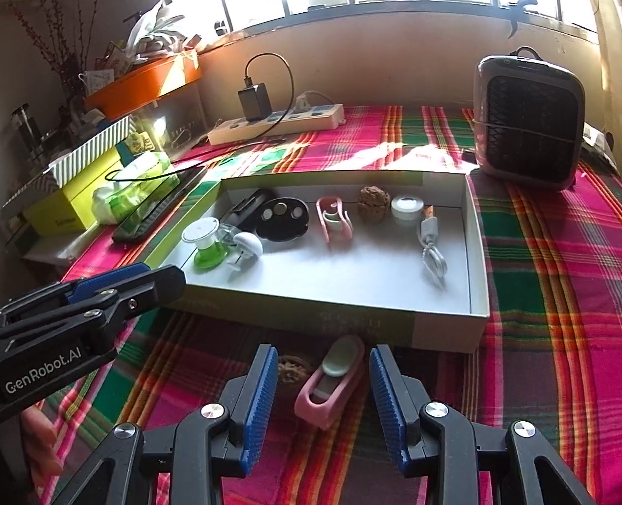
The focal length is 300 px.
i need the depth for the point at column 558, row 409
around 105 millimetres

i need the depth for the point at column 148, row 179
around 394 millimetres

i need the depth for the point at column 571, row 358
around 122 millimetres

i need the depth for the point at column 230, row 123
around 552 millimetres

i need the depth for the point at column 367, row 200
around 235 millimetres

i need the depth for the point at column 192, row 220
around 268 millimetres

